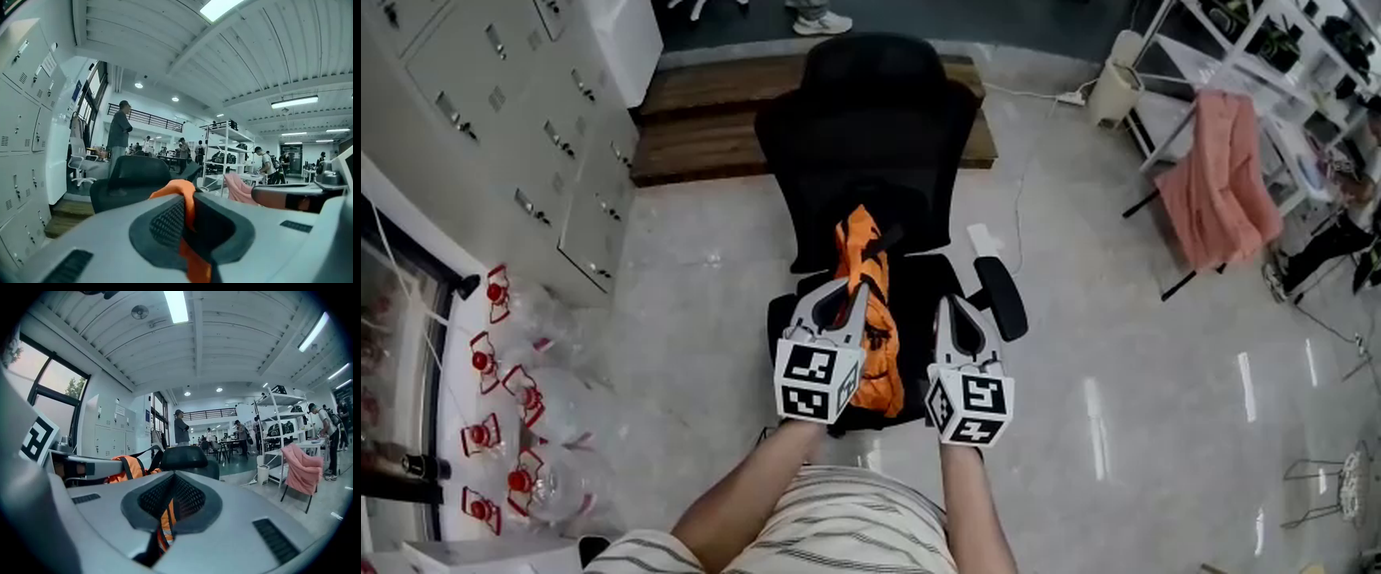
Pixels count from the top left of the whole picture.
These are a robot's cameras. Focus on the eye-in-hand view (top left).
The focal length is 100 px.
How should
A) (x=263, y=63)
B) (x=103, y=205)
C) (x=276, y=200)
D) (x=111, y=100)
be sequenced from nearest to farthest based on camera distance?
(x=276, y=200), (x=103, y=205), (x=263, y=63), (x=111, y=100)

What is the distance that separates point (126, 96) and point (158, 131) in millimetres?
2856

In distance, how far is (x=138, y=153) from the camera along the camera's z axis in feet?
13.23

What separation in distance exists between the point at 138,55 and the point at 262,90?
286.9 centimetres

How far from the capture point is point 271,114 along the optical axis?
8.938ft

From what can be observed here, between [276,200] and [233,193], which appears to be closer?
[276,200]

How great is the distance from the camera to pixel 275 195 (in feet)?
0.28

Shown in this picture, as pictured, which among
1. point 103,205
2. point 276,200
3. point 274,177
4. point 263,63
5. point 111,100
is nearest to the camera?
point 276,200

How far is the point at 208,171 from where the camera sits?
4.76 metres

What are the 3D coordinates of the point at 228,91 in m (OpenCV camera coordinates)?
(1.347, -1.323, 2.321)

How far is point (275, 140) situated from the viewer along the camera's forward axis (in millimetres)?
3773

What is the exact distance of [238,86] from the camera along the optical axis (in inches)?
79.81

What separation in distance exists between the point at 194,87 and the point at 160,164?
7.615 feet

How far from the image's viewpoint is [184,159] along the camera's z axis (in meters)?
4.05

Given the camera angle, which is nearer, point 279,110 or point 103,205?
point 103,205

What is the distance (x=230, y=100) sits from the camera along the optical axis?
261.7 cm

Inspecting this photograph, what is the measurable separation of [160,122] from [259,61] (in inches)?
216.93

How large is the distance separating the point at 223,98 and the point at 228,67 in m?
1.16

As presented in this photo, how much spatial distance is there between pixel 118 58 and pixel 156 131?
465.5 centimetres

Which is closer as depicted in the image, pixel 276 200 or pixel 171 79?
pixel 276 200

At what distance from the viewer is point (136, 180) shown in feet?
1.70

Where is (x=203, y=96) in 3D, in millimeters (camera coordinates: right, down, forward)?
(675, -1176, 2472)

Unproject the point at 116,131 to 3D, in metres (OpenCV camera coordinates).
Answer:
(-0.982, -0.172, 1.578)
